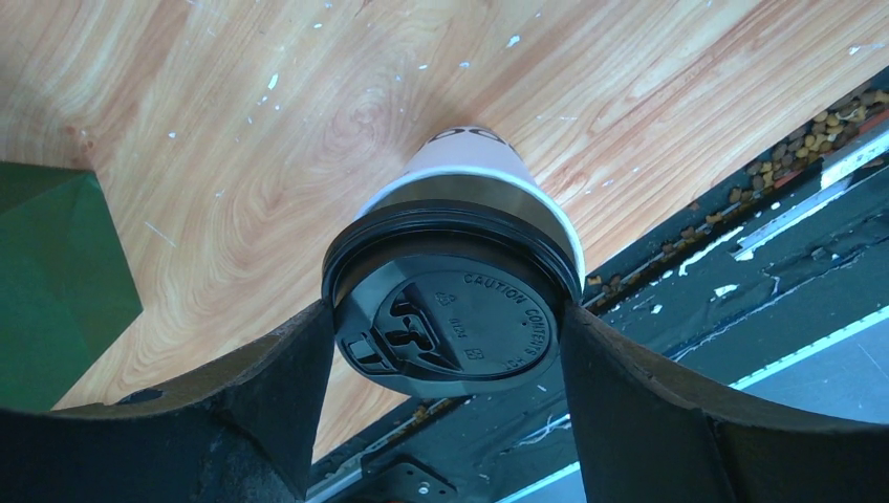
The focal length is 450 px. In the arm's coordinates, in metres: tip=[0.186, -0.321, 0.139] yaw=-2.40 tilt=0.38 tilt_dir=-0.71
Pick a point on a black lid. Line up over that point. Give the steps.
Black lid: pixel (449, 287)
Going straight down, the gripper lands at: (448, 308)
Gap right in the picture: about 0.001 m
Gap up in the picture: about 0.011 m
Picture right, in the arm's axes = (cos(yaw), sin(yaw)) = (cos(-2.40), sin(-2.40)) = (-0.737, -0.675)
Picture up, in the arm's axes = (-sin(yaw), cos(yaw)) = (0.675, -0.737)
Move = gap right * picture right + gap up * picture up = 0.001 * (-0.737, -0.675) + 0.011 * (0.675, -0.737) = (0.007, -0.009) m
New position = tip + move = (0.186, -0.321) + (0.007, -0.009) = (0.193, -0.330) m
Length of the move = sqrt(0.007^2 + (-0.009)^2) = 0.011 m
Lined up before the move (within 0.02 m)? 0.011 < 0.02, so yes
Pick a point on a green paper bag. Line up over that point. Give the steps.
Green paper bag: pixel (69, 298)
Going straight down, the gripper lands at: (448, 308)
Gap right in the picture: about -0.220 m
Gap up in the picture: about -0.063 m (measured in the arm's xy plane; from this camera angle, the point appears above the landing spot)
Picture right, in the arm's axes = (cos(yaw), sin(yaw)) = (cos(-2.40), sin(-2.40)) = (-0.737, -0.675)
Picture up, in the arm's axes = (-sin(yaw), cos(yaw)) = (0.675, -0.737)
Move = gap right * picture right + gap up * picture up = -0.220 * (-0.737, -0.675) + (-0.063) * (0.675, -0.737) = (0.120, 0.195) m
New position = tip + move = (0.186, -0.321) + (0.120, 0.195) = (0.306, -0.126) m
Length of the move = sqrt(0.120^2 + 0.195^2) = 0.229 m
Lined up before the move (within 0.02 m)? 0.229 >= 0.02, so no
